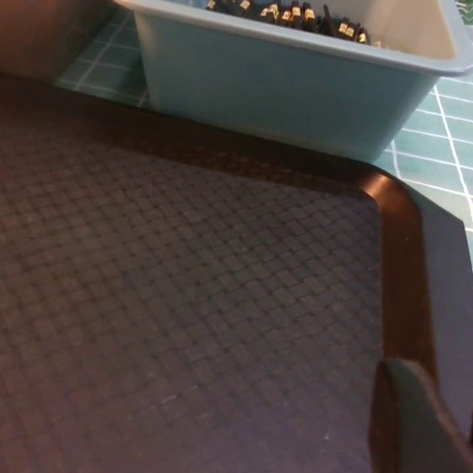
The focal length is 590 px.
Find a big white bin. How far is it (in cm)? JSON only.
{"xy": [304, 89], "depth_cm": 38.7}
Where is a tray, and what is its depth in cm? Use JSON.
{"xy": [117, 284], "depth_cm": 30.1}
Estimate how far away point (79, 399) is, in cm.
24.9
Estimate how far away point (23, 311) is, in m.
0.279
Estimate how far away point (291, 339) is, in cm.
29.3
